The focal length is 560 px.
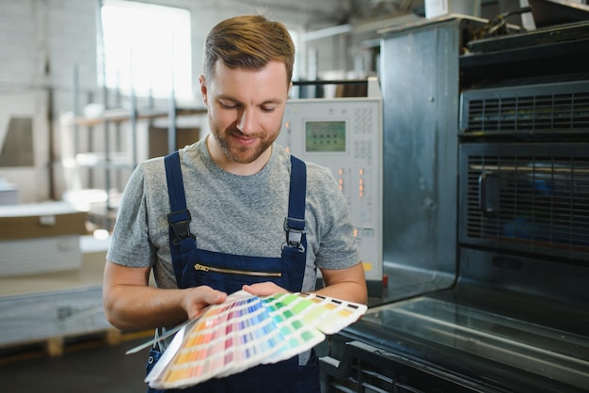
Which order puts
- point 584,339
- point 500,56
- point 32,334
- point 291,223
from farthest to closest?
point 32,334 > point 500,56 > point 584,339 > point 291,223

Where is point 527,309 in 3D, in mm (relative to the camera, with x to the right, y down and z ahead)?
(657, 320, 1582)

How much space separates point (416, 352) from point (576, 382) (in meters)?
0.34

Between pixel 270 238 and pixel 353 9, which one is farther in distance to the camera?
pixel 353 9

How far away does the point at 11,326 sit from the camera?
3.03 metres

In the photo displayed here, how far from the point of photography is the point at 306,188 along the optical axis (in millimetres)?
1185

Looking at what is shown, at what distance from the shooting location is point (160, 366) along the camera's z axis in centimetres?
85

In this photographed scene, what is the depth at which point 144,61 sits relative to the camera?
7.24 m

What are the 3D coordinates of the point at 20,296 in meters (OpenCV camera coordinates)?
(-1.45, 0.53, 2.96)

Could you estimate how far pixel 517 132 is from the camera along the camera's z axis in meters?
1.65

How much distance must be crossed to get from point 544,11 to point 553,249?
2.36ft

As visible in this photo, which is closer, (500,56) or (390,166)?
(500,56)

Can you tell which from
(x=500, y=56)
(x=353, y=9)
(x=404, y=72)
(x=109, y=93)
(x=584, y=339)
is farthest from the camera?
(x=353, y=9)

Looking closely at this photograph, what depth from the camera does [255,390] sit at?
43.9 inches

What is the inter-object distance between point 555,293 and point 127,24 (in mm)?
6907

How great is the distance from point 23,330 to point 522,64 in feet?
9.31

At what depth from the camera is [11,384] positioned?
3270mm

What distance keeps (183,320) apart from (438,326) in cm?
69

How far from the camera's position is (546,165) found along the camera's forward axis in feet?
5.23

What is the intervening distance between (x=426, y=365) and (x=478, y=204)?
69cm

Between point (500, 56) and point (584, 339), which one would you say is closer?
point (584, 339)

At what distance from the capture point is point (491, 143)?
175cm

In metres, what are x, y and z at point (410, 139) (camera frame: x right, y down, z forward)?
(0.42, -0.21, 2.04)
